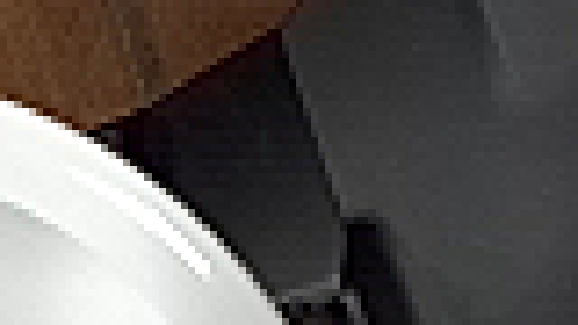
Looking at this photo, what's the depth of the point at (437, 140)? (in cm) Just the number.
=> 48.2
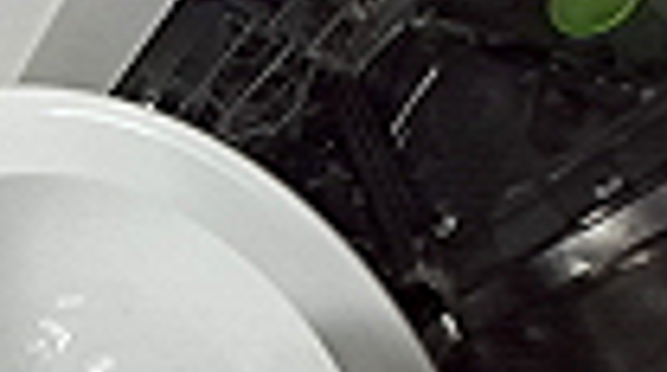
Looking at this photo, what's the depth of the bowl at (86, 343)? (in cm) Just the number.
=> 18.0
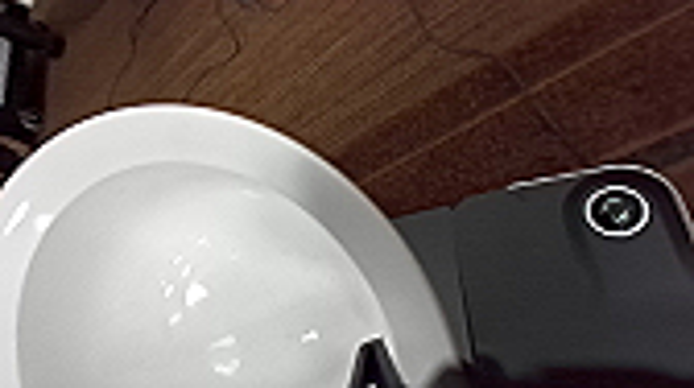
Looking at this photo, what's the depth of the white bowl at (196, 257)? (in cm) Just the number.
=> 17.4
